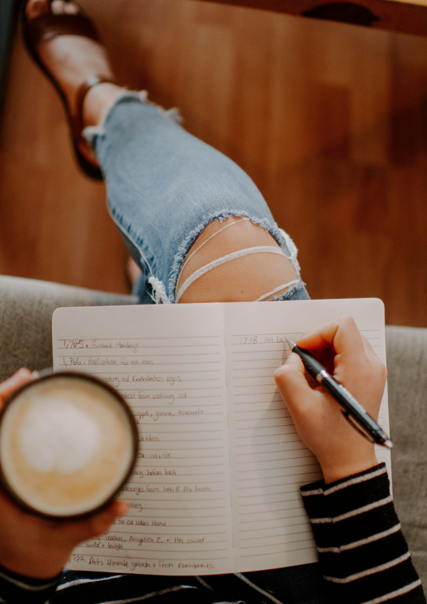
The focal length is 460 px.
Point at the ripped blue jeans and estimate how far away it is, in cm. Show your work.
Position in the image: (171, 193)
Endpoints: (108, 115), (275, 298)
Apparent span = √((275 − 108)² + (298 − 115)²) = 248 px
True span ≈ 23.5 cm
Depth = focal length × true span ÷ apparent span = 460 × 23.5 ÷ 248 = 43.6 cm
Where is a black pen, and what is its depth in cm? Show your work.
Position in the image: (343, 398)
Endpoints: (286, 337), (387, 447)
Apparent span = √((387 − 286)² + (447 − 337)²) = 149 px
True span ≈ 10.8 cm
Depth = focal length × true span ÷ apparent span = 460 × 10.8 ÷ 149 = 33.3 cm
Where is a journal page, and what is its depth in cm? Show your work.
Position in the image: (275, 429)
Endpoints: (258, 569), (292, 303)
Apparent span = √((292 − 258)² + (569 − 303)²) = 268 px
True span ≈ 21.7 cm
Depth = focal length × true span ÷ apparent span = 460 × 21.7 ÷ 268 = 37.2 cm
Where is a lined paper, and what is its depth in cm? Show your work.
Position in the image: (207, 429)
Endpoints: (204, 304), (207, 572)
Apparent span = √((207 − 204)² + (572 − 304)²) = 268 px
True span ≈ 21.6 cm
Depth = focal length × true span ÷ apparent span = 460 × 21.6 ÷ 268 = 37.1 cm
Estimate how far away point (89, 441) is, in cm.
24.8
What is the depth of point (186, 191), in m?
0.411
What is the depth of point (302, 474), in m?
0.372
